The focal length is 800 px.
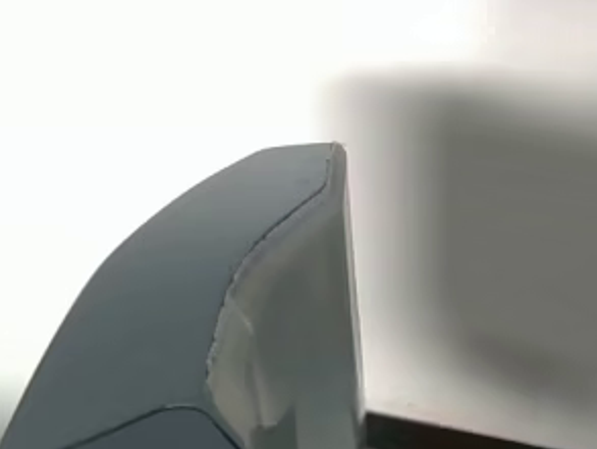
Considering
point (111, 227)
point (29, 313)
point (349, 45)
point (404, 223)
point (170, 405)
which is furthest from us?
point (29, 313)

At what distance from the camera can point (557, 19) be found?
17.7 centimetres

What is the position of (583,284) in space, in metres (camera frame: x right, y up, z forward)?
(0.077, -0.016, 0.210)

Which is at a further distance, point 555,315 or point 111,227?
point 111,227

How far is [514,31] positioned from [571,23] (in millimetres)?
13

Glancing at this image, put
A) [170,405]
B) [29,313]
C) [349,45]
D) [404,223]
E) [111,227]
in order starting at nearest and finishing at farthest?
[170,405], [349,45], [404,223], [111,227], [29,313]

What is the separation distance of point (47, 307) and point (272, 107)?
11.0cm

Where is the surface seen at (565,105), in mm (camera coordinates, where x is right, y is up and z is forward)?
(64, 28, 187)

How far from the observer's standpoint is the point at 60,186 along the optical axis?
236 millimetres

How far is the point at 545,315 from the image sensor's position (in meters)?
0.218

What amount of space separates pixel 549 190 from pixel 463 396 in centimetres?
7.6

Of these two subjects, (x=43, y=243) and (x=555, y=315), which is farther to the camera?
(x=43, y=243)

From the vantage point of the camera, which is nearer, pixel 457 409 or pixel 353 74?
pixel 353 74

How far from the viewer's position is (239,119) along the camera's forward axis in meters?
0.210

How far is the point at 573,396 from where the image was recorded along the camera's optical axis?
0.231 m

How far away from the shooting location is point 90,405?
0.078m

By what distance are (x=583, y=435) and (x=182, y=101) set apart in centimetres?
15.4

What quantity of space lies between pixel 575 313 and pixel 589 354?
15 mm

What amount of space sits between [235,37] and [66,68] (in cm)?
4.9

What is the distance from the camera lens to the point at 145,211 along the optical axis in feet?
0.766

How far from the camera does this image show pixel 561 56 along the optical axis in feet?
0.593

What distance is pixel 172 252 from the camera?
0.095 meters

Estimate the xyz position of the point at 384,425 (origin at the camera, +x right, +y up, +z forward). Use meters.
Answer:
(0.028, -0.065, 0.255)
